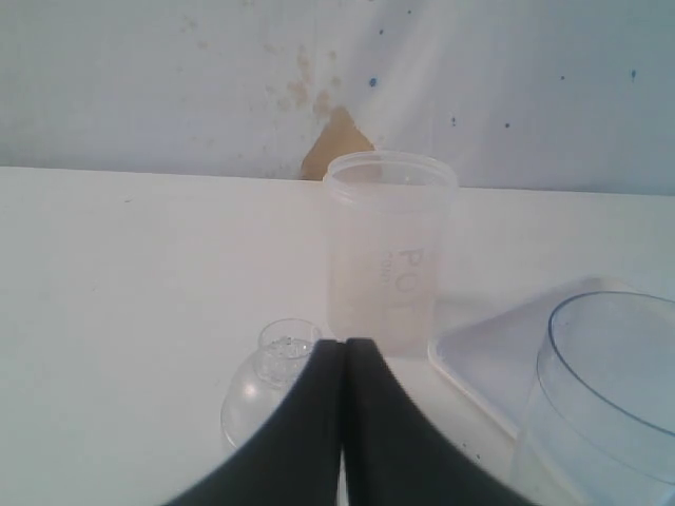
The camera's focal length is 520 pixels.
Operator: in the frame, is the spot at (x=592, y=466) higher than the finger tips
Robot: No.
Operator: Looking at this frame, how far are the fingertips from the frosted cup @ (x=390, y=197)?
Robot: 23.9 centimetres.
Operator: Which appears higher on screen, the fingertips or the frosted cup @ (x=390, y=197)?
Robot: The frosted cup @ (x=390, y=197).
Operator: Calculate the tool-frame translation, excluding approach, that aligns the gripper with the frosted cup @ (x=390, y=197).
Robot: Right by 3.5 centimetres and down by 3.1 centimetres.
